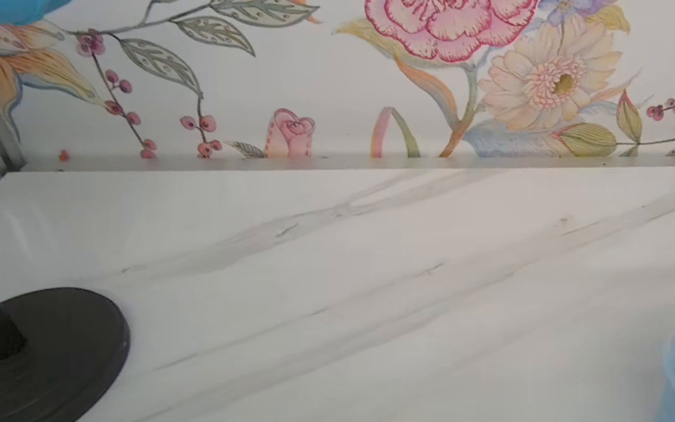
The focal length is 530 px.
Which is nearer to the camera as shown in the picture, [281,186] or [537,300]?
[537,300]

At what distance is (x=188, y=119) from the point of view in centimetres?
59.4

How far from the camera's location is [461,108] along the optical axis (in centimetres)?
52.8

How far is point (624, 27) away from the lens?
445 millimetres

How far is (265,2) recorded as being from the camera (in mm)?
505

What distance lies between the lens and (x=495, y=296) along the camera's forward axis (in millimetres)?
391

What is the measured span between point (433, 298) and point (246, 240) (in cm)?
16.6

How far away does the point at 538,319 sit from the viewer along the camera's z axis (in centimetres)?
36.8

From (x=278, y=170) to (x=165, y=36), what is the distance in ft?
0.48

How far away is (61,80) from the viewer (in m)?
0.59

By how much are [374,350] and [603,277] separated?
18.2 cm

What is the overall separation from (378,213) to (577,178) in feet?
0.64

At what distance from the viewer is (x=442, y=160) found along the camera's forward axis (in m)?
0.57

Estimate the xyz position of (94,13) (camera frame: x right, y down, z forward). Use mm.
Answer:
(-200, -163, 543)

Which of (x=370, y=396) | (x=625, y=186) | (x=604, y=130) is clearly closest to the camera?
(x=370, y=396)

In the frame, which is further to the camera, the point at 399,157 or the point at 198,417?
the point at 399,157

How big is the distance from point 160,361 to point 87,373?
0.04 metres

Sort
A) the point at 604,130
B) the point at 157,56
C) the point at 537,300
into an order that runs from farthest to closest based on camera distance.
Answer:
the point at 157,56, the point at 604,130, the point at 537,300

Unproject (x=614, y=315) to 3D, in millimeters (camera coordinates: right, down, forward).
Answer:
(201, 74, 357)

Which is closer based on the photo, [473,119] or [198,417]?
[198,417]

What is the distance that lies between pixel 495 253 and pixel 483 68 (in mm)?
179

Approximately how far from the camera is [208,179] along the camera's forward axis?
0.55 meters

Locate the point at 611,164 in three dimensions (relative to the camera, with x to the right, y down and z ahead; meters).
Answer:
(0.295, -0.047, 0.525)
